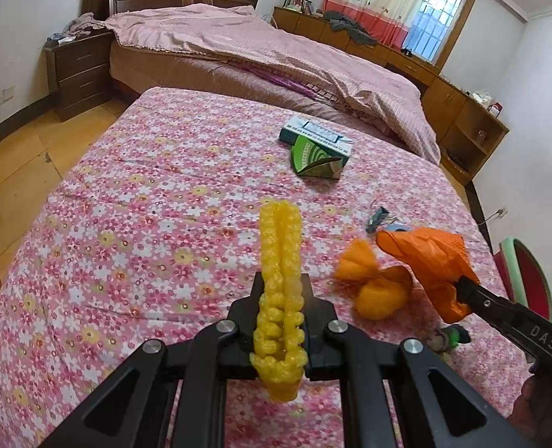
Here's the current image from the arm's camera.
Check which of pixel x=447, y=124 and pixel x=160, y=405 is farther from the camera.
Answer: pixel x=447, y=124
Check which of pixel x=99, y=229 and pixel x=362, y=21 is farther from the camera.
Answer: pixel x=362, y=21
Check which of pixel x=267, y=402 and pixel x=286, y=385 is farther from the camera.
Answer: pixel x=267, y=402
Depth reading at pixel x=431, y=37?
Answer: 204.8 centimetres
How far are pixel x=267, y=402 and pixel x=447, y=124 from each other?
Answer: 306.9 centimetres
